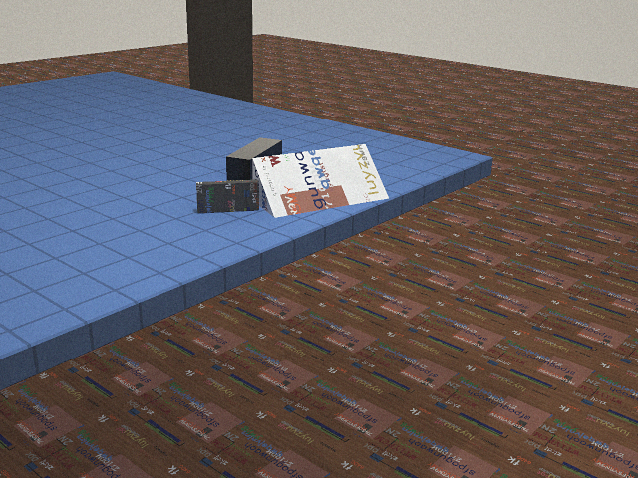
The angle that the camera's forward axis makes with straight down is 67 deg.
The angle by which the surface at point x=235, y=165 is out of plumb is 0 deg.
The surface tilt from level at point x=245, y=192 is 90 deg.
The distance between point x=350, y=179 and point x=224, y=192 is 16 cm.
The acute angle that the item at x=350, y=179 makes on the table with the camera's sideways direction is 29 deg.
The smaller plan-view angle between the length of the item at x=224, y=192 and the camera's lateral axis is 12 deg.
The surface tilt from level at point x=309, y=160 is 42 deg.
